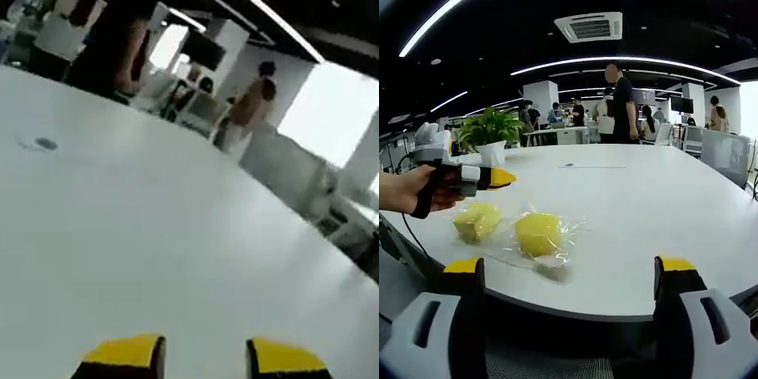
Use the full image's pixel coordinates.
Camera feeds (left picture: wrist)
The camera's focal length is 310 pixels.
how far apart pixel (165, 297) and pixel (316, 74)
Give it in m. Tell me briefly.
Looks like 5.73 meters.
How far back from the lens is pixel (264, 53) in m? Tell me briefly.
5.87 meters.
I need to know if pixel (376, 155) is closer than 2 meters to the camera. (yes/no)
No.
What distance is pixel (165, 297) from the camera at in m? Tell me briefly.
I'd say 0.29 meters.
